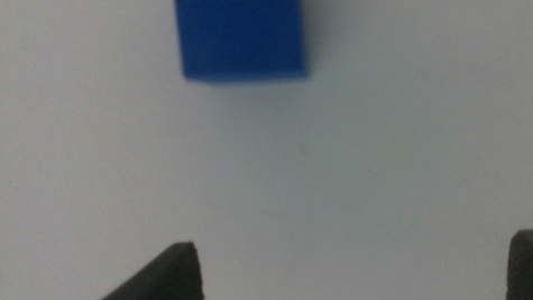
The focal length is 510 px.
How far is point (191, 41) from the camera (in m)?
0.205
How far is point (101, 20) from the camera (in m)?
0.252
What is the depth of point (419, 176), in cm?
26.0
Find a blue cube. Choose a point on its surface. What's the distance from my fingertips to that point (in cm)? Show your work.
Where the fingertips would meet: pixel (357, 280), depth: about 11.9 cm
Blue cube: pixel (239, 12), depth: about 20.4 cm
Forward = object depth - fingertip depth = 20.4 - 11.9 = 8.5 cm
Right of the fingertips: about -4.4 cm
Down from the fingertips: about -8.5 cm
Total distance = sqrt(forward^2 + right^2 + down^2) = sqrt(8.5^2 + (-4.4)^2 + (-8.5)^2) = 12.8 cm
